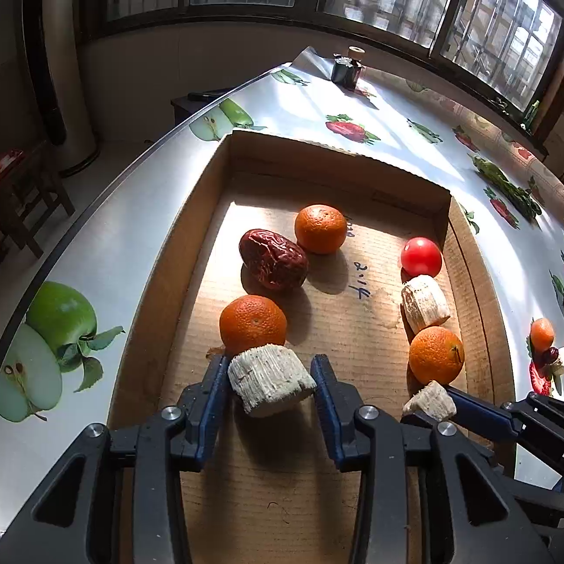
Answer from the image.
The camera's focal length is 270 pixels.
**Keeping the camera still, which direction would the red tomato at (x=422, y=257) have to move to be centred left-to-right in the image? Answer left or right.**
Left

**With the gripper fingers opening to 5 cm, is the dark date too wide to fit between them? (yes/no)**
No

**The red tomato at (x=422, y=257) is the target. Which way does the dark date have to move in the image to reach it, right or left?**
Right

